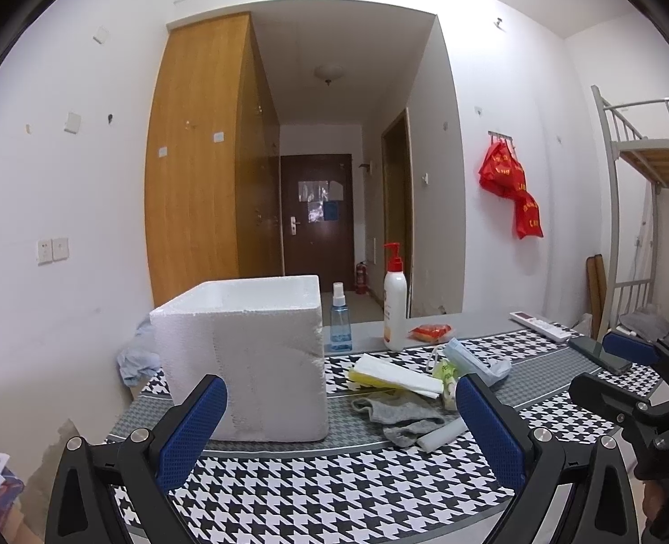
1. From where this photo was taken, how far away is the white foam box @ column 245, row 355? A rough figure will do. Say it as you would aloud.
Twenty-five centimetres.
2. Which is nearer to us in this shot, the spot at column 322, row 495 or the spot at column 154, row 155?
The spot at column 322, row 495.
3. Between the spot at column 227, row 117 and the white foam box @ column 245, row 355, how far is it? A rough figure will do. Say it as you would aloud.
One hundred fifty-one centimetres.
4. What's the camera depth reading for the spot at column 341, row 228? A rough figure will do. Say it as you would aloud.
Four hundred centimetres.
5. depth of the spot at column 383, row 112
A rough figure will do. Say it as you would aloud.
Two hundred seventy-two centimetres.
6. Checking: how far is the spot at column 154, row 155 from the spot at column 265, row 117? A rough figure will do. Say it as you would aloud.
One hundred thirty-six centimetres.
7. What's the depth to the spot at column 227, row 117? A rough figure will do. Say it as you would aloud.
One hundred thirty centimetres.
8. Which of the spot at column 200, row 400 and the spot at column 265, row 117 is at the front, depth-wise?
The spot at column 200, row 400.
